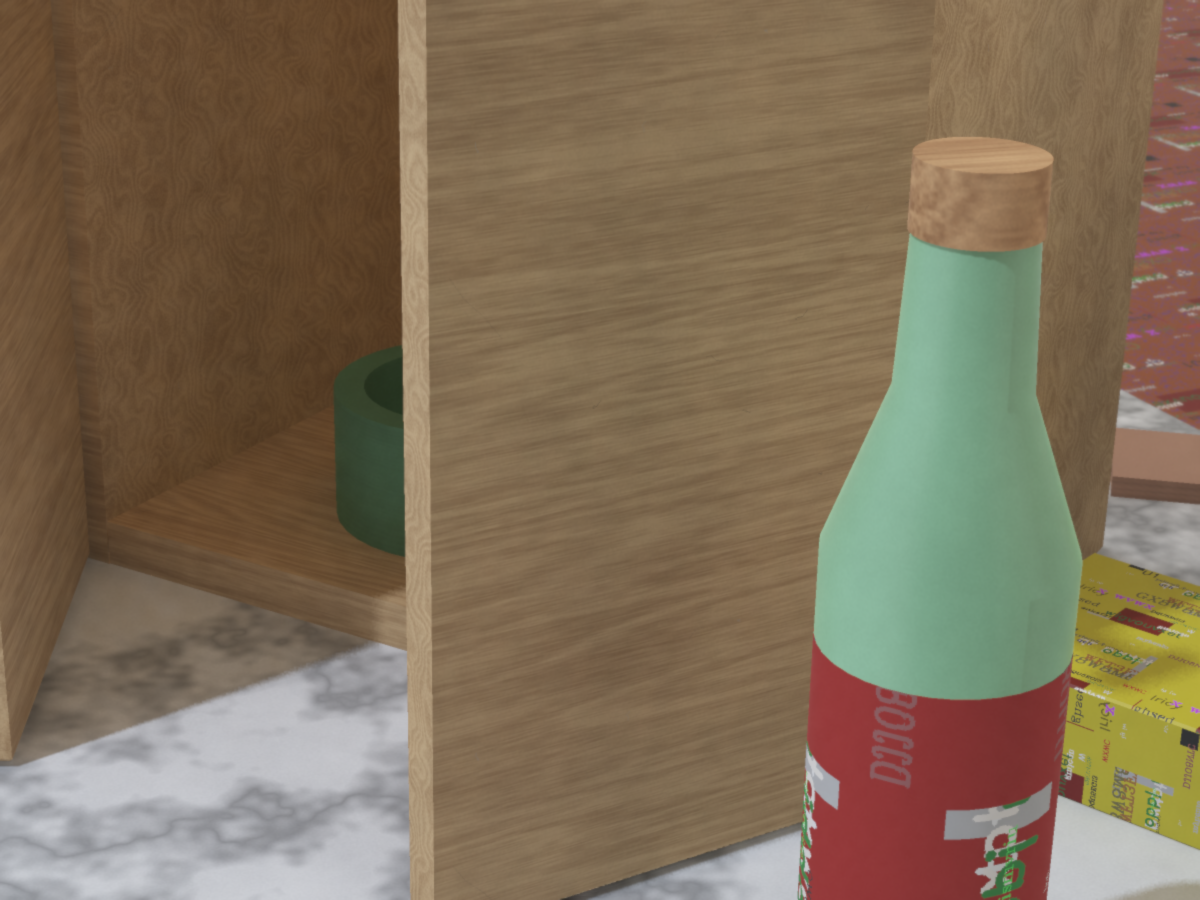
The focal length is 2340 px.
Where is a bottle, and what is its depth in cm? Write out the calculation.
Location: (948, 571)
Edges: (830, 514), (1074, 530)
Size in pixels = √((1074 − 830)² + (530 − 514)²) = 245 px
True size ≈ 5.5 cm
Distance = focal length × true size / size in pixels = 2340 × 5.5 / 245 = 52.5 cm
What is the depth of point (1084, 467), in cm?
83.0
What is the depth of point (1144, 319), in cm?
404.2
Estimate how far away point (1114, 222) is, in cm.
80.0
